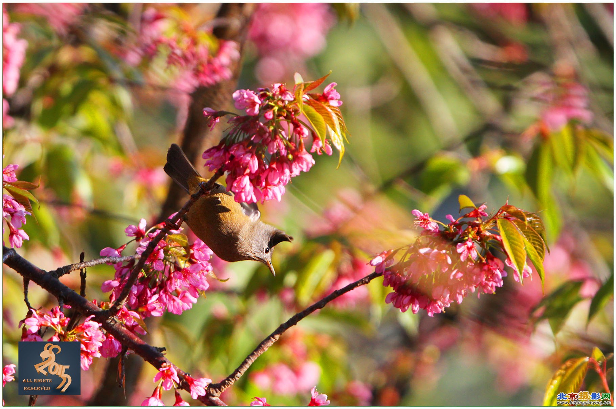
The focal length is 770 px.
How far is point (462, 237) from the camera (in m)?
0.63
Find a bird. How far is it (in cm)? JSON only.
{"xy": [223, 217], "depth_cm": 74.8}
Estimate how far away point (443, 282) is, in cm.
62.5
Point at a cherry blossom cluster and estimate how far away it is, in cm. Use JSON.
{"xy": [447, 262], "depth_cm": 61.3}
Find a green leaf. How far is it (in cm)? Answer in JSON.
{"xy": [513, 245], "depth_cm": 61.4}
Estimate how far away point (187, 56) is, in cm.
98.6
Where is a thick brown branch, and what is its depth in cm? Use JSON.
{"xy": [277, 334], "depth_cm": 63.8}
